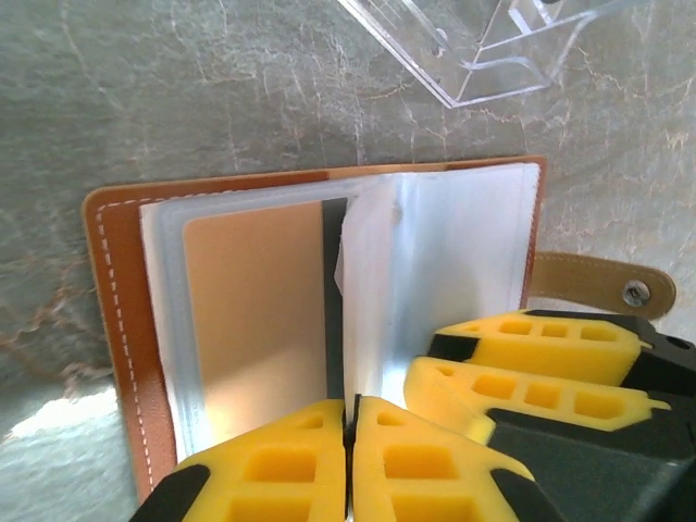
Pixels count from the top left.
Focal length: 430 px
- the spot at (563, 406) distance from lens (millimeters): 102
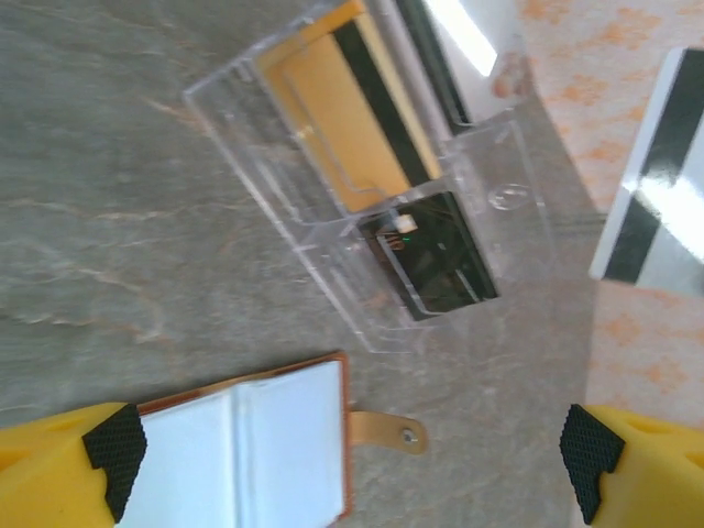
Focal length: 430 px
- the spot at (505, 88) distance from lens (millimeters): 222
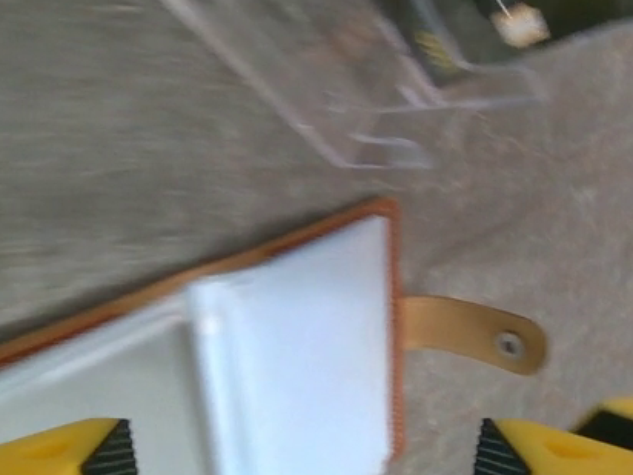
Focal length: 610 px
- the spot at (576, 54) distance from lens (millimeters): 282
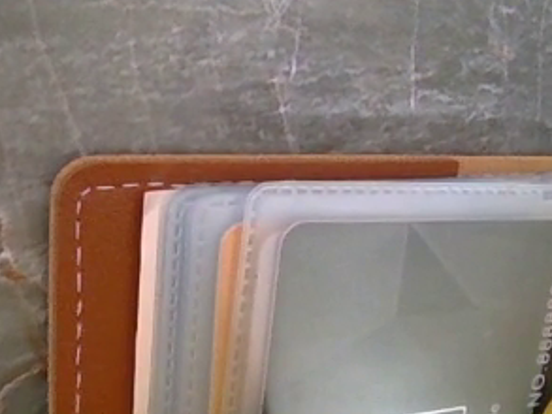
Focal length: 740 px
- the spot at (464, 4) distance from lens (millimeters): 106
